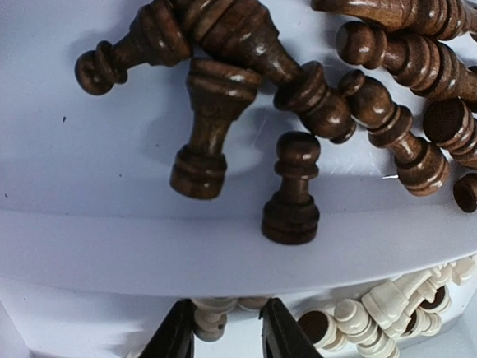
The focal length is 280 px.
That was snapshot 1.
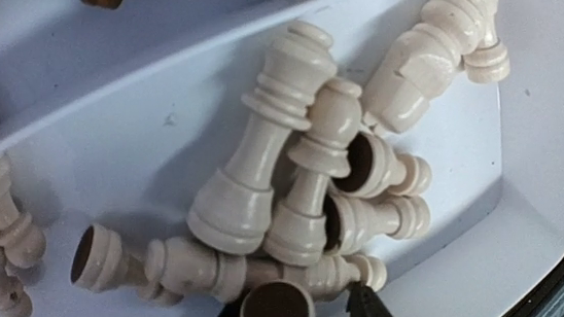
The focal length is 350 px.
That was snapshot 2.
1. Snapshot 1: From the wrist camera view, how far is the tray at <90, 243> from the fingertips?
0.055 m.
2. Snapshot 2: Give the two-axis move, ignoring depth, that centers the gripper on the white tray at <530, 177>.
Right by 0.080 m, then up by 0.025 m.
